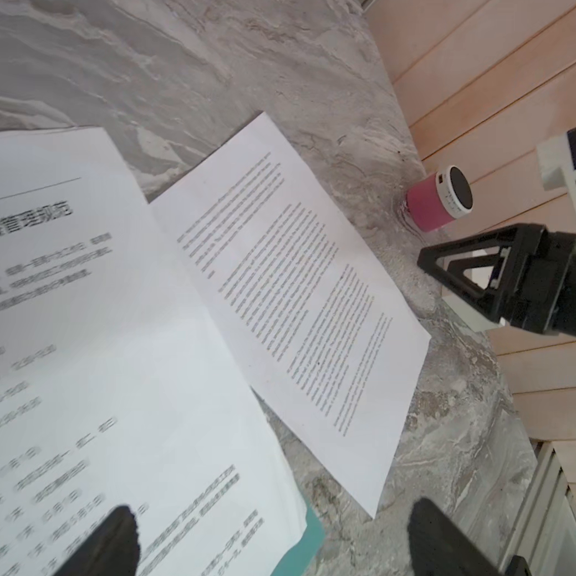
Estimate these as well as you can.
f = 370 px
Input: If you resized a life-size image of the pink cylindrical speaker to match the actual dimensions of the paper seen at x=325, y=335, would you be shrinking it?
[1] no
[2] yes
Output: 1
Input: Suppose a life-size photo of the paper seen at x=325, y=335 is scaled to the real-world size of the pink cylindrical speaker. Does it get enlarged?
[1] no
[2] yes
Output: 1
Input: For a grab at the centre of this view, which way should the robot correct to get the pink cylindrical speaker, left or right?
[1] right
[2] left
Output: 1
